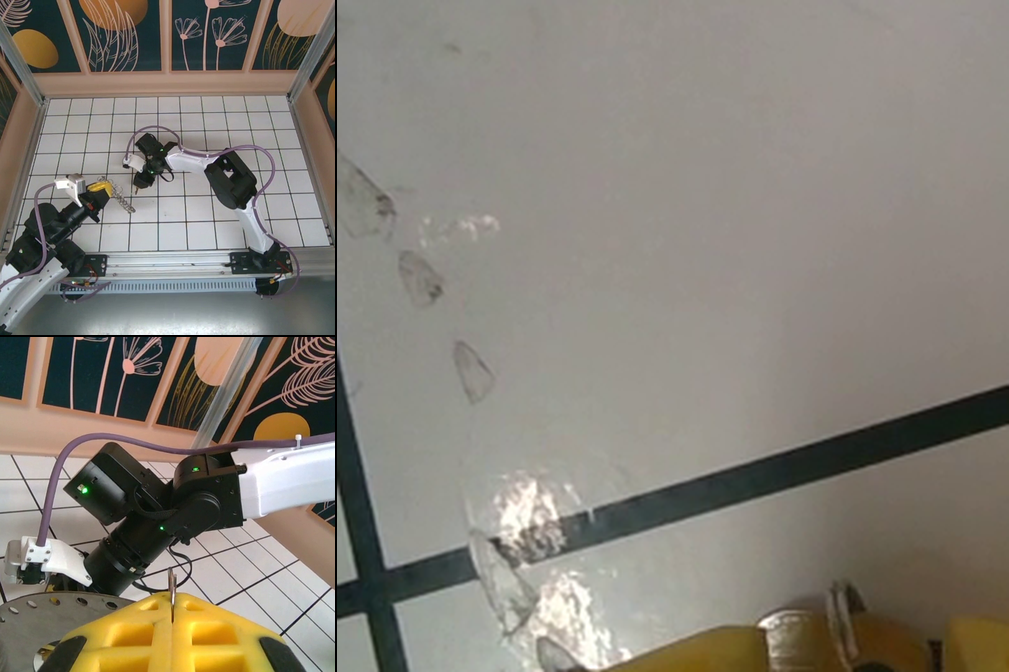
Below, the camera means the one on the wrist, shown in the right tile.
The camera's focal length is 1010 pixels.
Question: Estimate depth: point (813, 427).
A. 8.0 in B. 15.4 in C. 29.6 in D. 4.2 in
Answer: D

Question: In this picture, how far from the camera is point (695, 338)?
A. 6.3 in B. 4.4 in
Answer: B

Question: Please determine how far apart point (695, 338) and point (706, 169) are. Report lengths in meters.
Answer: 0.019 m

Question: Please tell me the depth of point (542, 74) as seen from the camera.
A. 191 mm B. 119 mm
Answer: B

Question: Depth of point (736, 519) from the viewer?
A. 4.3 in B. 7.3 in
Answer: A

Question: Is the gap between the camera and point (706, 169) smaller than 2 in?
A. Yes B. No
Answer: B

